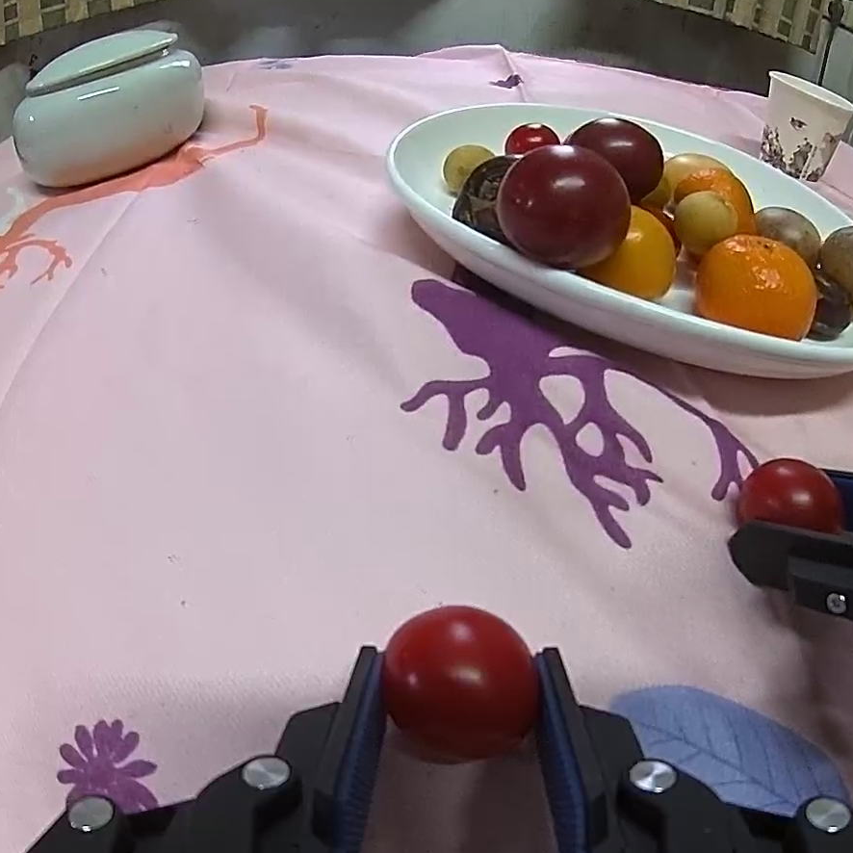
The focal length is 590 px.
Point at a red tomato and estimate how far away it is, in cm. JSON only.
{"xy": [458, 673], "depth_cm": 10.3}
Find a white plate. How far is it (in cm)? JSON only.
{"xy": [661, 325], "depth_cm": 15.8}
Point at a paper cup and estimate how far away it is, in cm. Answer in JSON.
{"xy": [806, 116], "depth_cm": 29.4}
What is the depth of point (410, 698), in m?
0.104
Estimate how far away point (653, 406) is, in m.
0.172
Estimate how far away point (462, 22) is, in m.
0.730
